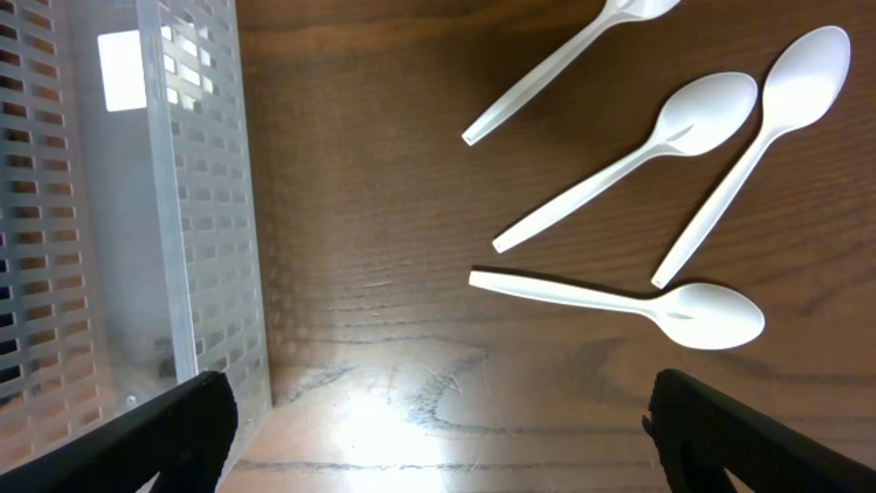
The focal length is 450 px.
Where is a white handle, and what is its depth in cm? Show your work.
Position in the image: (564, 204)
Edges: (496, 247), (655, 147)
Apparent span = sqrt((655 - 496)^2 + (247 - 147)^2) = 188 px
Real span: about 10.3 cm
Distance = focal length * real span / apparent span = 450 * 10.3 / 188 = 24.7 cm
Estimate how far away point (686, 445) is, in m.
0.08
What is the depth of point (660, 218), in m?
0.25
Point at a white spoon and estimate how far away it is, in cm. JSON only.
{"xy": [564, 55], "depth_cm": 24.5}
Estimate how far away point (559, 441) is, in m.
0.26
